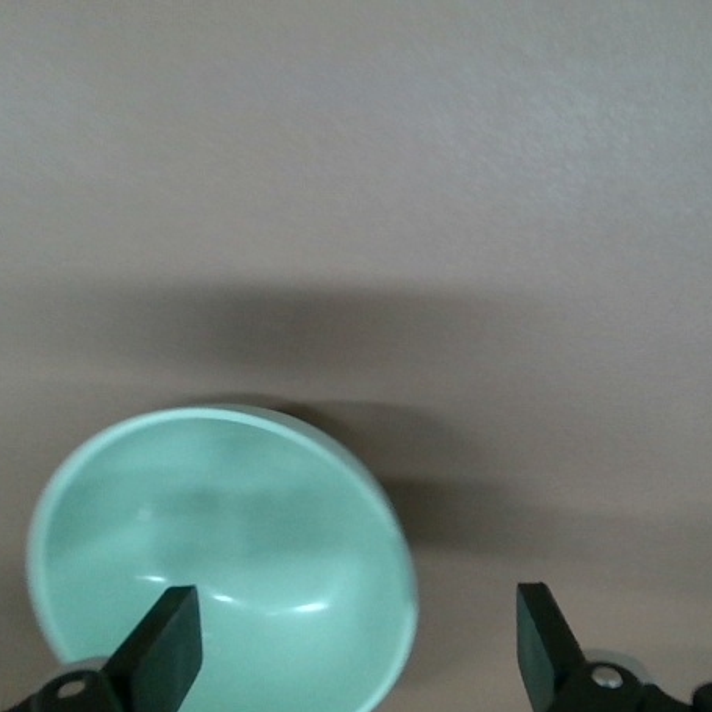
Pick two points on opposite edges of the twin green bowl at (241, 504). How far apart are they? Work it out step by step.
True span ~ 13.8 cm
Edges: (28, 578), (413, 578)
Span in the image = 413 - 28 = 385 px
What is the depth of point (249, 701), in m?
0.233
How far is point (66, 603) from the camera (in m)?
0.224
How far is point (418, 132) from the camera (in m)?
0.213
